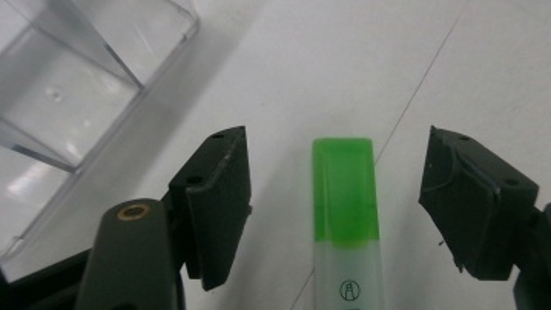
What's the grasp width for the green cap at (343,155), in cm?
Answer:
roughly 2.2 cm
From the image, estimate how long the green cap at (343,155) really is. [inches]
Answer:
roughly 1.6 in
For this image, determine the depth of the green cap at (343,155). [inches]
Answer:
roughly 4.9 in
